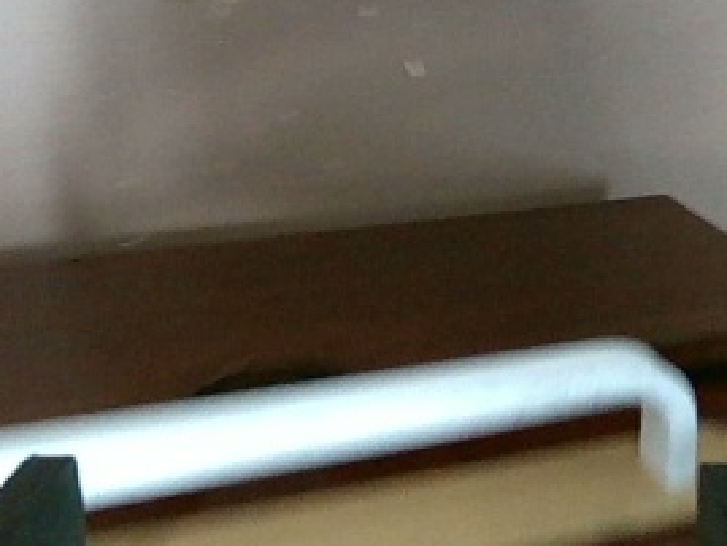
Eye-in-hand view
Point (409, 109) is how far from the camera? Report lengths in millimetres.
about 345 millimetres
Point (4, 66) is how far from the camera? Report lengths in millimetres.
about 306 millimetres
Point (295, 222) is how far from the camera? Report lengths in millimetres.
about 350 millimetres
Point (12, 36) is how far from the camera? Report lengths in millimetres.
about 303 millimetres
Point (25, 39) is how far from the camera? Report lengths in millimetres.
about 304 millimetres
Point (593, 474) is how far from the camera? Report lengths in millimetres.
about 226 millimetres
